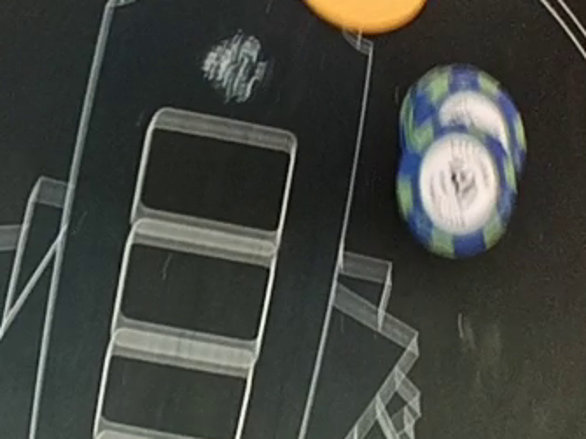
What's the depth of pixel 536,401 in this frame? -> roughly 20.4 centimeters
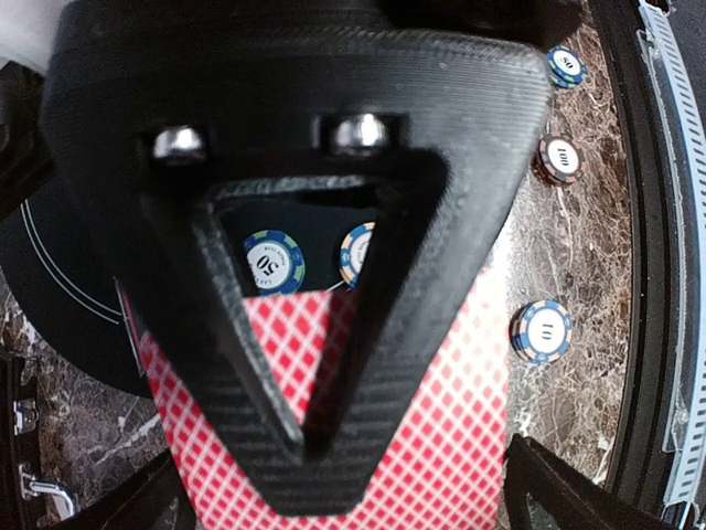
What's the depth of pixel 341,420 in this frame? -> roughly 5.3 centimeters
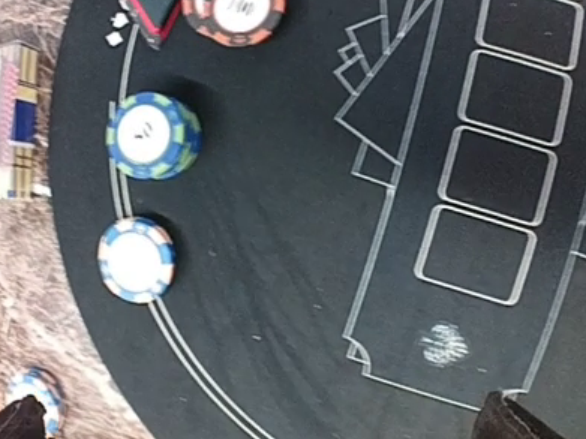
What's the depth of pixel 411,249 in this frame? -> roughly 21.9 centimeters
